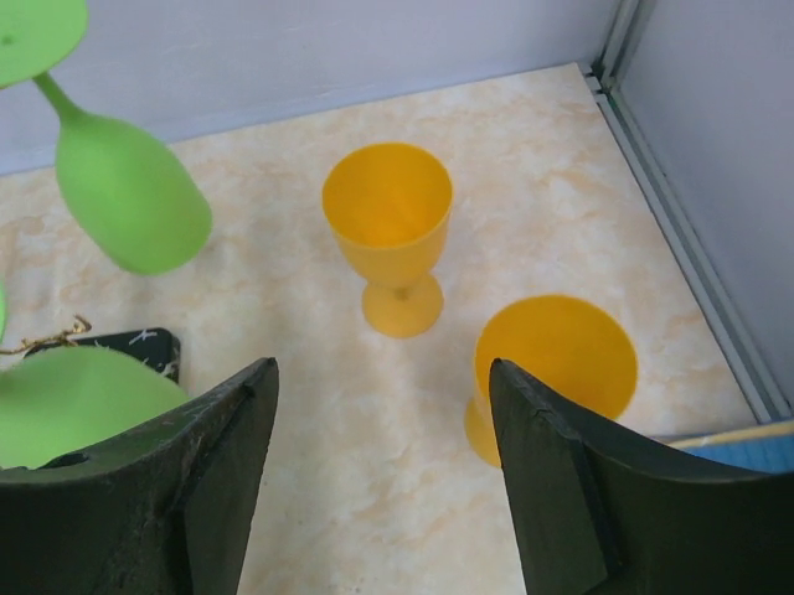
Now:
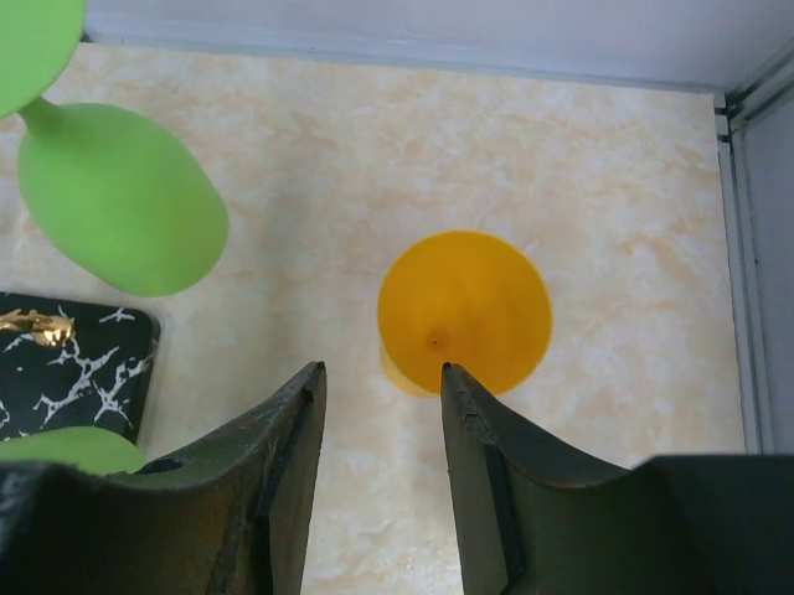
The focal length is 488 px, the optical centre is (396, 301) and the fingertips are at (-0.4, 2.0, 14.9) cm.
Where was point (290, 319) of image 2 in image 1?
[283, 307]
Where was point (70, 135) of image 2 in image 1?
[87, 124]
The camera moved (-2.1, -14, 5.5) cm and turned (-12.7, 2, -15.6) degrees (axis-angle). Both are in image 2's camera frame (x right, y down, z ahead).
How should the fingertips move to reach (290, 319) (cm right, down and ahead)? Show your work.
In image 1: (283, 307)
Lens distortion: small
Without the rotation = (283, 307) rotated by (12.7, -2, 15.6) degrees = (279, 164)
Parallax in y = 164 - 319 = -155 px
Pixels from centre = 164 - 301 = -137 px
Depth = (focal length * move down - pixels from centre * move ahead) / parallax = (488 * (-14) - (-137) * 5.5) / (-155) = (-6832 - (-753.5)) / (-155) = -6078.5 / (-155) = 39.2 cm
Right of the camera = (x - centre x) * depth / focal length = (290 - 396) * 39.2 / 488 = -8.5 cm
Down from the camera = (y - centre y) * depth / focal length = (319 - 301) * 39.2 / 488 = 1.4 cm
Offset = (right, down, depth) - fingertips = (-8.5, 1.4, 39.2) - (-0.4, 2.0, 14.9) = (-8.1, -0.6, 24.3) cm
Is that point where the fingertips would close? no
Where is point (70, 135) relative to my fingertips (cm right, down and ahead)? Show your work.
In image 1: (87, 124)
Lens distortion: small
Without the rotation = (87, 124) rotated by (12.7, -2, 15.6) degrees = (102, -114)
Parallax in y = -114 - 135 = -249 px
Pixels from centre = -114 - 301 = -415 px
Depth = (focal length * move down - pixels from centre * move ahead) / parallax = (488 * (-14) - (-415) * 5.5) / (-249) = (-6832 - (-2282.5)) / (-249) = -4549.5 / (-249) = 18.3 cm
Right of the camera: about -12.5 cm
Down from the camera: about -6.3 cm
Offset = (right, down, depth) - fingertips = (-12.5, -6.3, 18.3) - (-0.4, 2.0, 14.9) = (-12.1, -8.3, 3.4) cm
Is that point where the fingertips would close? no
